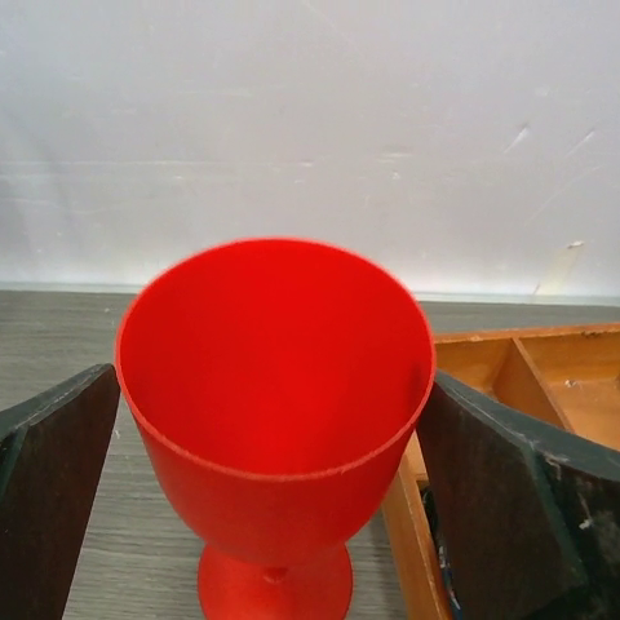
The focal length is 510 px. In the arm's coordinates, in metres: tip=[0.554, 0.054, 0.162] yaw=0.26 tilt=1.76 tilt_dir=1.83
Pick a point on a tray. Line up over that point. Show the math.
Tray: pixel (607, 384)
Spot straight below the gripper: (266, 574)
Error right in the picture ≈ 0.213 m
Error up in the picture ≈ 0.114 m
Picture right, in the arm's axes = (cos(yaw), sin(yaw)) = (cos(0.26), sin(0.26)) = (0.966, 0.257)
Picture up, in the arm's axes = (-sin(yaw), cos(yaw)) = (-0.257, 0.966)
Move = error right · picture right + error up · picture up = 0.213 · (0.966, 0.257) + 0.114 · (-0.257, 0.966) = (0.176, 0.165) m
Target = tip + move = (0.554, 0.054) + (0.176, 0.165) = (0.730, 0.219) m
Length of the move = √(0.176² + 0.165²) = 0.241 m
Lined up before moving (within 0.02 m)? 0.241 ≥ 0.02, so no
